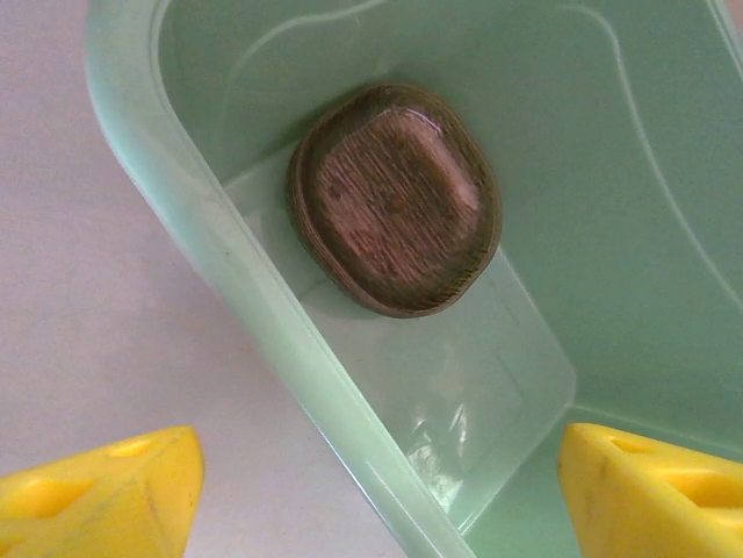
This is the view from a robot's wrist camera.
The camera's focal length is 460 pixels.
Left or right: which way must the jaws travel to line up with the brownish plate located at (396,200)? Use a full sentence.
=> The lateral correction needed for the brownish plate located at (396,200) is to the right.
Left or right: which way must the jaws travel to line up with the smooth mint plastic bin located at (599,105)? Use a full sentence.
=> The lateral correction needed for the smooth mint plastic bin located at (599,105) is to the right.
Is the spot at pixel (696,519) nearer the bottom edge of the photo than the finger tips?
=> Yes.
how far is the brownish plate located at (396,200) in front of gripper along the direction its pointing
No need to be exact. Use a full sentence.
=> The forward distance from the fingertips along the approach axis to the brownish plate located at (396,200) is 23 centimetres.
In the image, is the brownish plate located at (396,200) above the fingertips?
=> Yes.
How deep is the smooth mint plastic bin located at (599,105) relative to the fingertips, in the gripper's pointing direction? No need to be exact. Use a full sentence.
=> The forward distance from the fingertips along the approach axis to the smooth mint plastic bin located at (599,105) is 21 centimetres.
